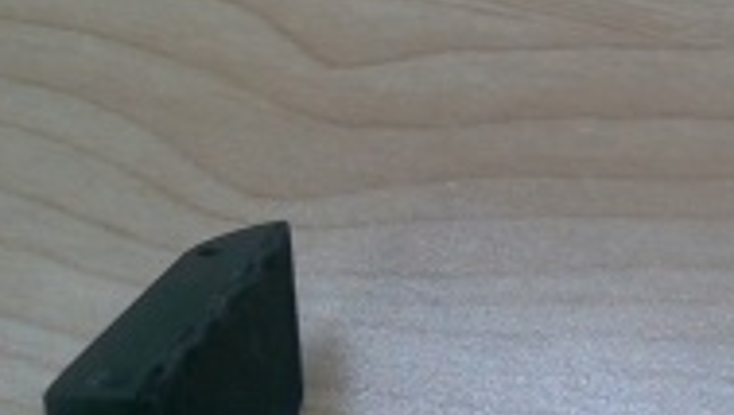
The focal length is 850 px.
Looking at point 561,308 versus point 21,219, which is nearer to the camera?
point 561,308

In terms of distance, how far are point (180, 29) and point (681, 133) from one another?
8.1cm

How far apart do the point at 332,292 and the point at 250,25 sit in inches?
1.98

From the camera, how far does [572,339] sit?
4.23 inches

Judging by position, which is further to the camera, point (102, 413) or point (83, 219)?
point (83, 219)

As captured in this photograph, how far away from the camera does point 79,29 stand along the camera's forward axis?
14.7 centimetres

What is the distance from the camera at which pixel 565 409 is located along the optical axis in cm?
10.3

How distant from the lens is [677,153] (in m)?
0.12

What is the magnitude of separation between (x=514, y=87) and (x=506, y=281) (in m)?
0.03

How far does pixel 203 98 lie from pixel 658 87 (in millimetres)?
70

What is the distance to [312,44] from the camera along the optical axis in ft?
0.46

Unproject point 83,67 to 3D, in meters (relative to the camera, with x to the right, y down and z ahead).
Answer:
(-0.043, -0.022, 0.143)

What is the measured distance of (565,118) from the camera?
0.12 m

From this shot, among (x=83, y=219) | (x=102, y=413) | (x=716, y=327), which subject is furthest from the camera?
(x=83, y=219)

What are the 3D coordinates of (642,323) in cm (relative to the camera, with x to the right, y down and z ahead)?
(3.6, 1.5, 10.7)

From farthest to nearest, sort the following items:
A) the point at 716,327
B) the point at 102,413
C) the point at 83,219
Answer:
the point at 83,219
the point at 716,327
the point at 102,413

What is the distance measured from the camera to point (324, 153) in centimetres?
12.8

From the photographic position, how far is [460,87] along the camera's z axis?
13.0 cm

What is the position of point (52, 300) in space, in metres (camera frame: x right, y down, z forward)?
(-0.041, 0.013, 0.123)

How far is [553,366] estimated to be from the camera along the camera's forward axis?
106mm

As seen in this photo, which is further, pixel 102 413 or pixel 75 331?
pixel 75 331

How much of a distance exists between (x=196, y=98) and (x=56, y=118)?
0.069 ft

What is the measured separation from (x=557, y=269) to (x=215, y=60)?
0.211 ft
